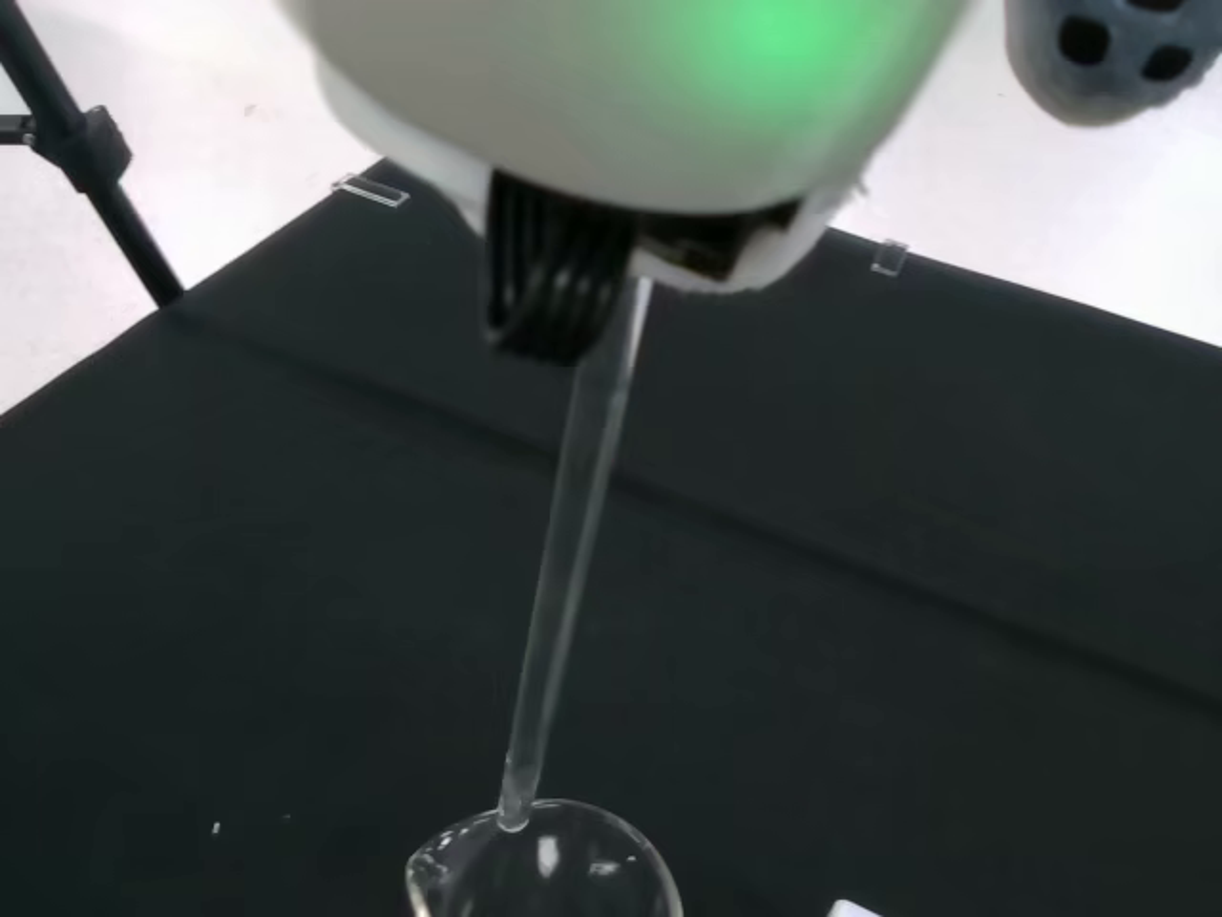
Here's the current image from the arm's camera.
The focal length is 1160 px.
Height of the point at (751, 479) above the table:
0 millimeters
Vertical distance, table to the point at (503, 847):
90 millimeters
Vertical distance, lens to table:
382 millimeters
